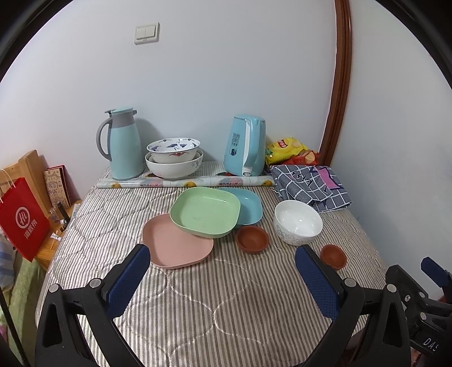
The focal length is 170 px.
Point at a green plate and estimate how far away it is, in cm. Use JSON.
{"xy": [204, 212], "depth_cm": 39.8}
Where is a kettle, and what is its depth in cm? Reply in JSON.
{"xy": [245, 148], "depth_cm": 52.9}
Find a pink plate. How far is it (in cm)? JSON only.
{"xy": [173, 249], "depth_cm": 34.6}
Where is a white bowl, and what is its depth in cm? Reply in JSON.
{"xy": [297, 223], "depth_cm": 41.1}
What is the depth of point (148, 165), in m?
0.504
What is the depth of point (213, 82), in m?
0.531
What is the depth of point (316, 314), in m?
0.238
